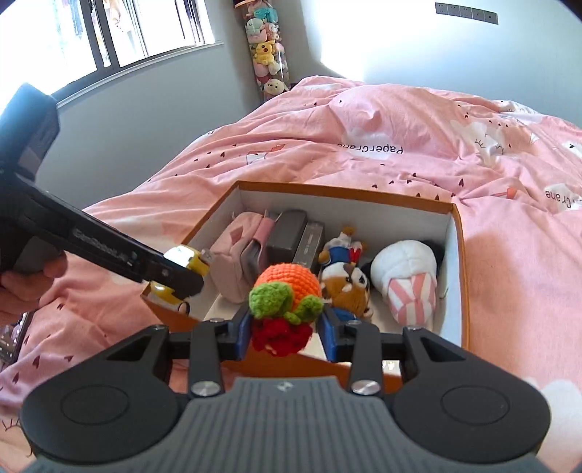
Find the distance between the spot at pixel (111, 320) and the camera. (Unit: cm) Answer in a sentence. Its depth is about 27.0 cm.
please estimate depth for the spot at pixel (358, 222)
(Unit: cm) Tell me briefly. Somewhere near 33.9 cm.
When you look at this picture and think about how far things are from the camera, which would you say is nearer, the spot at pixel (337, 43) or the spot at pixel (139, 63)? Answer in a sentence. The spot at pixel (139, 63) is nearer.
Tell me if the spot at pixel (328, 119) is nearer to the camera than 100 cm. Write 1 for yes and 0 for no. 1
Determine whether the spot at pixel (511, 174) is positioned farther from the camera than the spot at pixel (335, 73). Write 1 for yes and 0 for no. 0
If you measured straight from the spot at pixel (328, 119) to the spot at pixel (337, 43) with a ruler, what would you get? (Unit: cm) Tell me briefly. Around 136.2 cm.
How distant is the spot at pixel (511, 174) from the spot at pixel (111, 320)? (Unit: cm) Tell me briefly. Roughly 78.2 cm.
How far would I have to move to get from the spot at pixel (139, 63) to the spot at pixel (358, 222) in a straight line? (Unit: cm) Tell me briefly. approx 160.3 cm
